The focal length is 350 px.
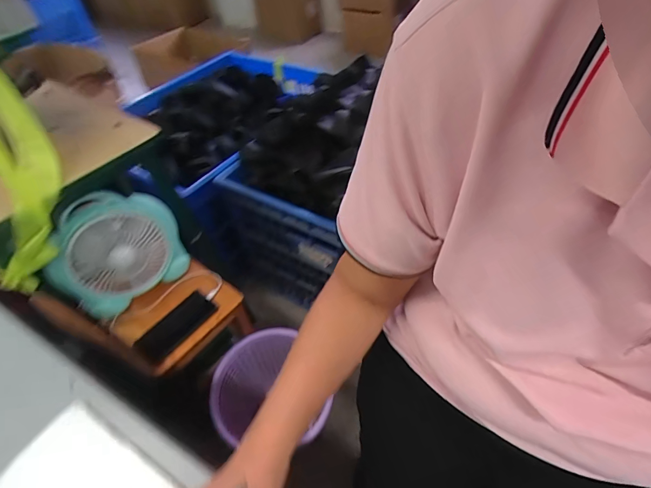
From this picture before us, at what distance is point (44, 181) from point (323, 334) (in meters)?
0.521

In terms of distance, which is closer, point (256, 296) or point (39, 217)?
point (39, 217)

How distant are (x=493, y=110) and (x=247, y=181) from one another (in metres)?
0.885

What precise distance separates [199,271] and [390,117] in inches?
28.38

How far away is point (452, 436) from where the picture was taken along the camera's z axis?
18.06 inches

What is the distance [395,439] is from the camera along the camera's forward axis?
475mm

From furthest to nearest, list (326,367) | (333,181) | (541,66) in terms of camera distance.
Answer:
(333,181) > (326,367) > (541,66)

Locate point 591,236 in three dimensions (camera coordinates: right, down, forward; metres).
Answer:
(0.138, -0.004, 0.183)

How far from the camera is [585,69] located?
147mm

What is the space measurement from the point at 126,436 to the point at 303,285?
823mm

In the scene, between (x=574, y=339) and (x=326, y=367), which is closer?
(x=574, y=339)

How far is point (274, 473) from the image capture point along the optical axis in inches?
10.32

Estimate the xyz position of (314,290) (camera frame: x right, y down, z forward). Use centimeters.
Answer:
(-3.3, 14.4, 108.2)

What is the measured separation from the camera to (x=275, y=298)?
4.006ft

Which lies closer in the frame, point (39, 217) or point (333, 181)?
point (39, 217)

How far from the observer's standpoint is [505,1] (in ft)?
0.510

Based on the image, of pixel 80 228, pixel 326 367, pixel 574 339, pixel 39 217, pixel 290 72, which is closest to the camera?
pixel 574 339

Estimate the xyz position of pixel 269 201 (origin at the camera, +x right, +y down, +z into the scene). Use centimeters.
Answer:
(-14.2, -10.8, 89.6)

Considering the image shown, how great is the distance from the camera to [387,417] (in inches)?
19.34

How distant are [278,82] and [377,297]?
1.360m

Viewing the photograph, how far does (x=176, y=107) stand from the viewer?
4.095 feet

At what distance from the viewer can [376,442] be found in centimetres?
47.9

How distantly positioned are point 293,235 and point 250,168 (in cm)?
23.0
